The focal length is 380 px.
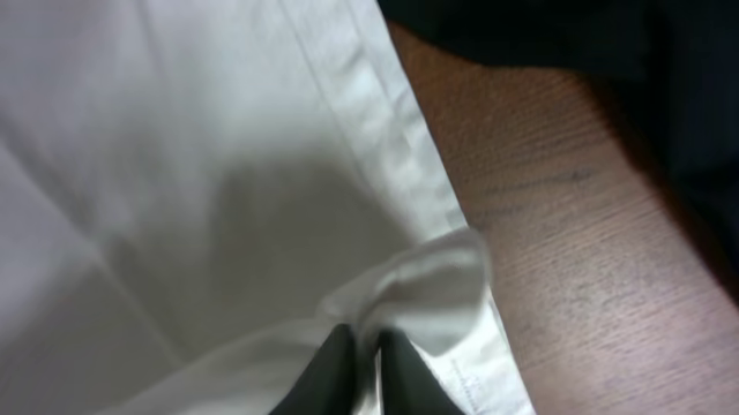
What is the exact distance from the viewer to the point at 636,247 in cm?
17.4

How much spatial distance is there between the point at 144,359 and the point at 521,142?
208 millimetres

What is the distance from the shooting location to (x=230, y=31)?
0.536 feet

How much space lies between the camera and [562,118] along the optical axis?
0.17 meters

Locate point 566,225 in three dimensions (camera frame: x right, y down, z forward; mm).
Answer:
(93, 9, 173)

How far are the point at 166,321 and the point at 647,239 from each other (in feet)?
0.76

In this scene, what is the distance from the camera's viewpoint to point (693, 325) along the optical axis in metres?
0.18

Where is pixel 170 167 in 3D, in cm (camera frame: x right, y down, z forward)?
(-9.0, -1.8, 17.1)

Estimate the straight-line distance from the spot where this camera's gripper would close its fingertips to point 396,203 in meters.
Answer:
0.09

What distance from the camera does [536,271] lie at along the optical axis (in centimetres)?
17.6

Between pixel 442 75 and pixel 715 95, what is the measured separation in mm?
106

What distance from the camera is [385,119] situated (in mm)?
167

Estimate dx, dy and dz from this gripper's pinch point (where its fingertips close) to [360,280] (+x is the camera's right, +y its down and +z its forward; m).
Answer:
(-0.002, 0.000, 0.082)

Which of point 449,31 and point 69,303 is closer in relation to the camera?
point 449,31

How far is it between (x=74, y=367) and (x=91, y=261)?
5.6 centimetres

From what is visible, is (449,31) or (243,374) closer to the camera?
(449,31)

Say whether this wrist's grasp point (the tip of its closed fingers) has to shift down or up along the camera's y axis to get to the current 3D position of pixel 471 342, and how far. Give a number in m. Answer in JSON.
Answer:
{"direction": "down", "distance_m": 0.031}

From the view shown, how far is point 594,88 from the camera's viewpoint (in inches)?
6.50

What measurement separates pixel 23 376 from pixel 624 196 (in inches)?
11.94

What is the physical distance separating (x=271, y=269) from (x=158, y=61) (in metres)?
0.11

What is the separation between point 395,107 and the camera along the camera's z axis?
16.7 cm

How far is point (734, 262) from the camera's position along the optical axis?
0.17 meters

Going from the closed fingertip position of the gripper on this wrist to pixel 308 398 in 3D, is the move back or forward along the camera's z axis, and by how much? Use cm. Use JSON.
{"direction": "back", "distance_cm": 3.6}

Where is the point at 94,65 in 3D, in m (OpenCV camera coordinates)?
(-0.122, -0.063, 0.166)
